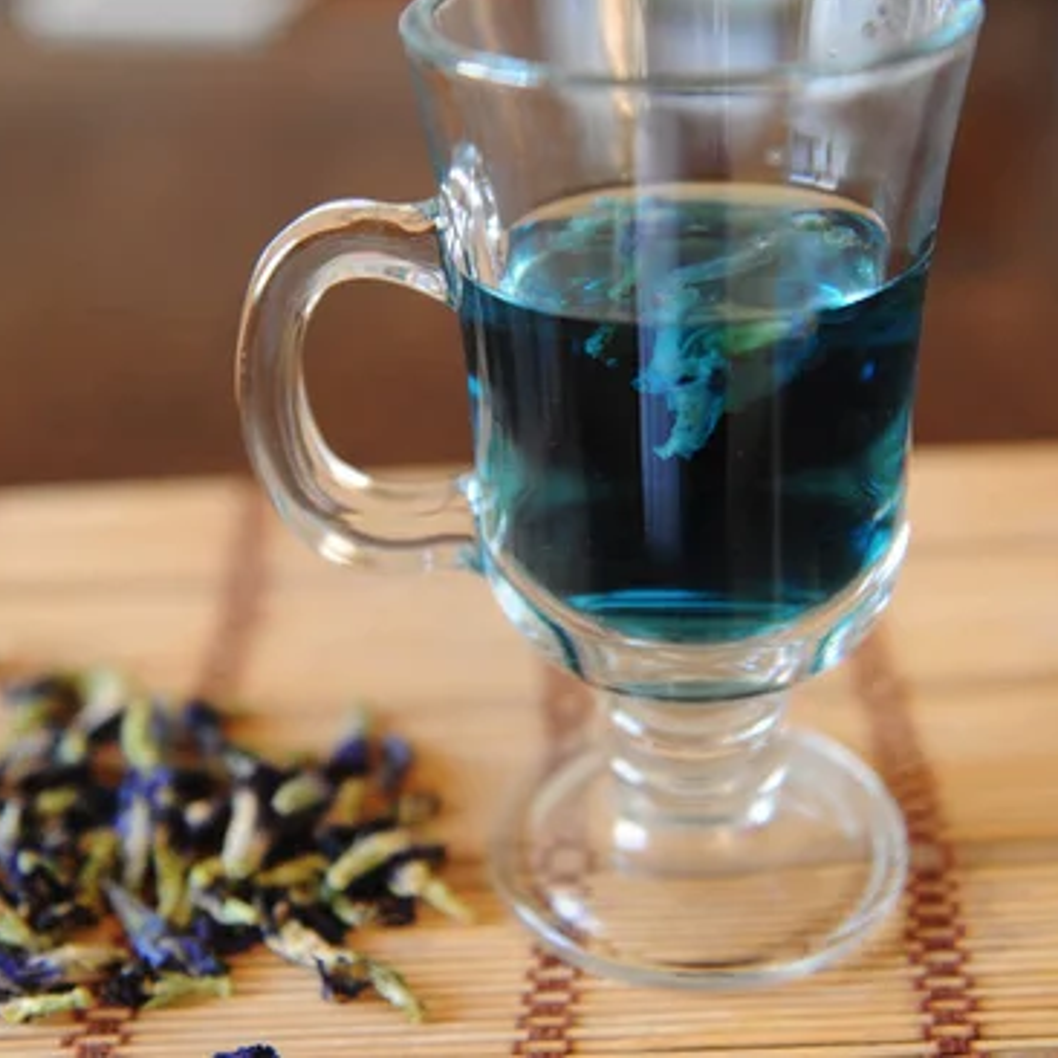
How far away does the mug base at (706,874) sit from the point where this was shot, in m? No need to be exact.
about 0.40 m
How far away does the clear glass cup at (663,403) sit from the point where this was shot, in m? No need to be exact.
about 0.36 m
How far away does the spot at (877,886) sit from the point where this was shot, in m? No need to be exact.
about 0.39 m
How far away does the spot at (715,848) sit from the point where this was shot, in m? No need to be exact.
about 0.41 m
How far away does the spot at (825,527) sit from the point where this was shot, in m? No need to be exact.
about 0.37 m
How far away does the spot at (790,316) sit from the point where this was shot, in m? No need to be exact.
about 0.35 m
